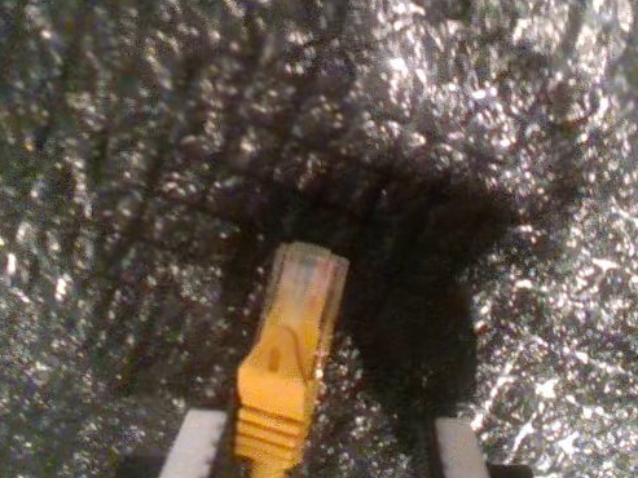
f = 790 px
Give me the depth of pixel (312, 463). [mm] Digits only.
150
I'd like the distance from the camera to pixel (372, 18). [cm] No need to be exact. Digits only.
12
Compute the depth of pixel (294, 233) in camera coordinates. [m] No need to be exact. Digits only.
0.13
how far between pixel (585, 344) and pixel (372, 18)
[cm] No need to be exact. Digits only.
7
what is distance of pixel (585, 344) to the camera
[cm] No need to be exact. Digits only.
14
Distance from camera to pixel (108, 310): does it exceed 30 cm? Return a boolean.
False
